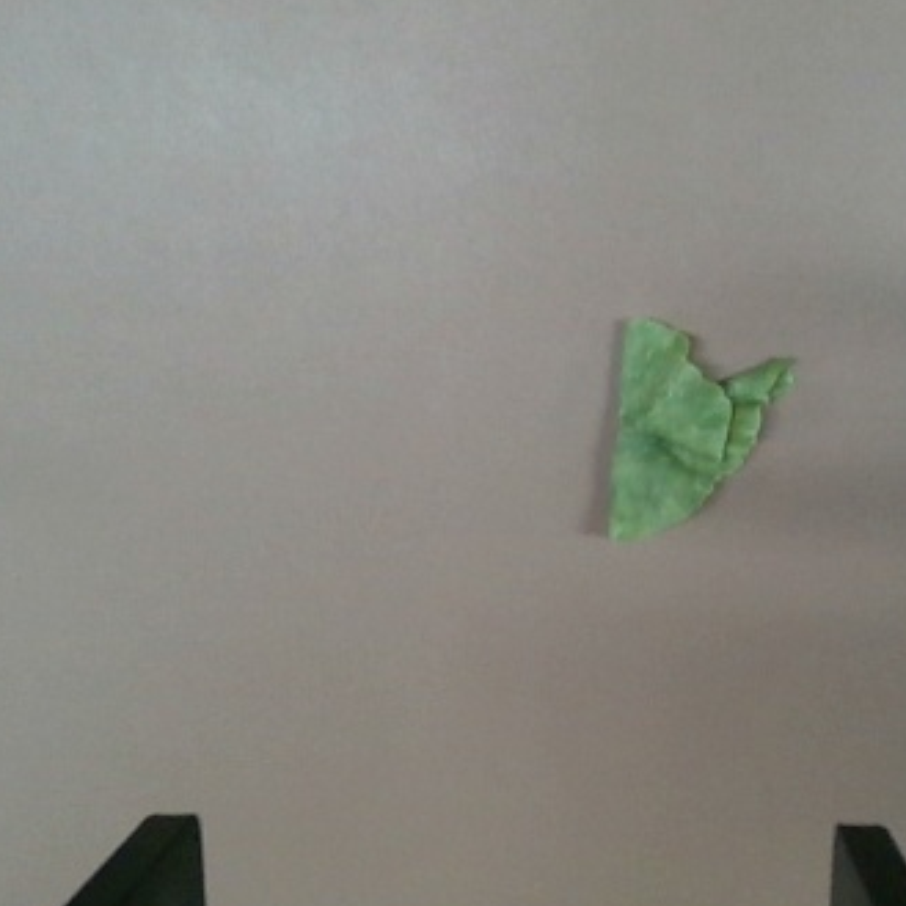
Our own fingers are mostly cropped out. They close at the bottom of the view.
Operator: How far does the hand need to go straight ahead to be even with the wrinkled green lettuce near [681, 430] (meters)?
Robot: ~0.410 m
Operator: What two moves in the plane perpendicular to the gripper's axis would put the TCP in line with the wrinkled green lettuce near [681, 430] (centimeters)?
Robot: 6.0 cm to the right, then 5.0 cm up
